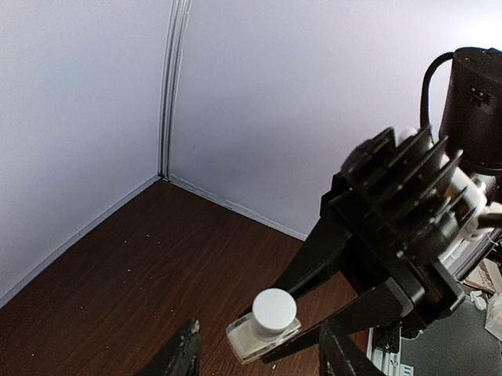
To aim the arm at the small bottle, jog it 0.003 metres to the right and 0.012 metres up.
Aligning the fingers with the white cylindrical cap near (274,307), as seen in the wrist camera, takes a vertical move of 0.014 metres up.
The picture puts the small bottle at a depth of 0.084 metres.
